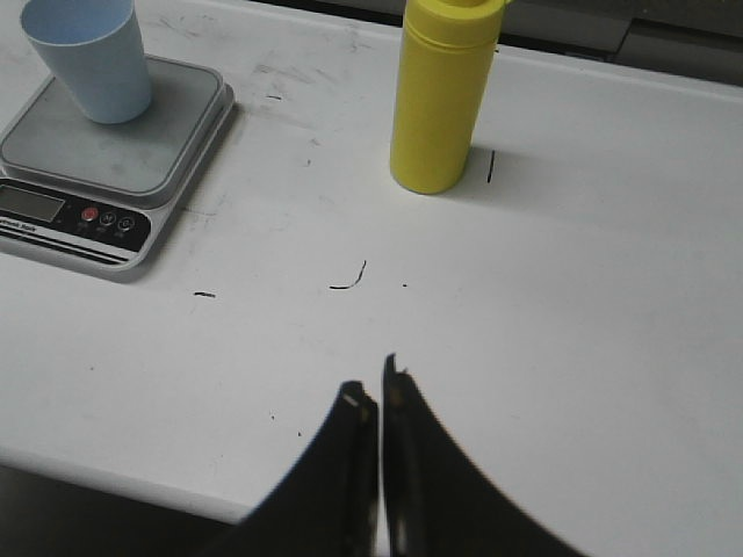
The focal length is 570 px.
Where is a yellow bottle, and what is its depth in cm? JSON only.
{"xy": [449, 35], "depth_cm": 34.3}
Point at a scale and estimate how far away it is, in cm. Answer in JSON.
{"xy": [91, 190], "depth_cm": 43.3}
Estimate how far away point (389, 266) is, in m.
0.442
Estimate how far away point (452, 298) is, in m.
0.429
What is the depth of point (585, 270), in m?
0.446
